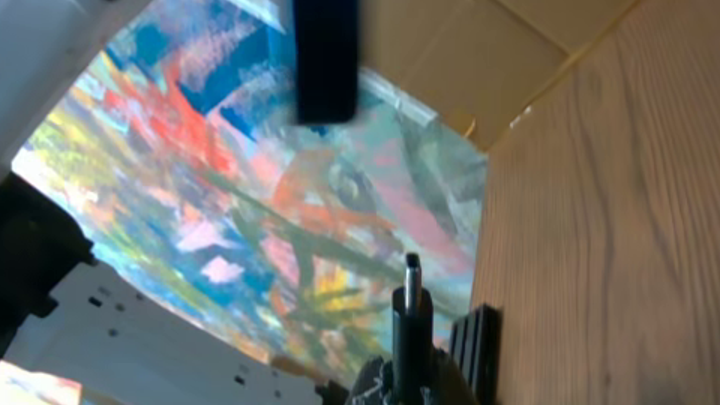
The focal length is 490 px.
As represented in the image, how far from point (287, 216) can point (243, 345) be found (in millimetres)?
729

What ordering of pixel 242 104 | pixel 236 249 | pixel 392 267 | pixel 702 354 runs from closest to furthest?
pixel 702 354 → pixel 242 104 → pixel 392 267 → pixel 236 249

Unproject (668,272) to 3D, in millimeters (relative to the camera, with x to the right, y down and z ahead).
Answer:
(227, 51, 341)

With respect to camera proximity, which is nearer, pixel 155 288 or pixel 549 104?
pixel 549 104

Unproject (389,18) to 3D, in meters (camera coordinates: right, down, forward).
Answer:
(0.044, -0.271, 0.721)

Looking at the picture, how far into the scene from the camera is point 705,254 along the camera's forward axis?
0.318 m

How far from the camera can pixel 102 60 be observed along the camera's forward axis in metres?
0.965

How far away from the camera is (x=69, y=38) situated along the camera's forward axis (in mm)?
207

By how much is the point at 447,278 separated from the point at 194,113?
64.4 cm

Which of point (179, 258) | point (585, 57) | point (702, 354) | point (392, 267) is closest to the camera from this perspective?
point (702, 354)

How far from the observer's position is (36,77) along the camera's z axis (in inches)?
8.62

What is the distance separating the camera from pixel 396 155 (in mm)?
916

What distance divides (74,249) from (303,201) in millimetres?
759

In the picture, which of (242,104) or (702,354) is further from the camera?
(242,104)

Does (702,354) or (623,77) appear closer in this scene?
(702,354)

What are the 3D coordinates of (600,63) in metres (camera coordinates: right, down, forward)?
(0.306, -0.177, 0.600)

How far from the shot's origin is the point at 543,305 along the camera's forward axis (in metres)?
0.459

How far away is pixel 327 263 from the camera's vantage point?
3.970 feet

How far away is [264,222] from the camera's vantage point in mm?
1170

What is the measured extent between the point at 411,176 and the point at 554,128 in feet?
1.158

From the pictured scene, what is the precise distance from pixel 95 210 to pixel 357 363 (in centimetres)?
85.6

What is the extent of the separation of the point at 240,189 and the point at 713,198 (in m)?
0.935

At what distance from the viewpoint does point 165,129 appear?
1042 mm
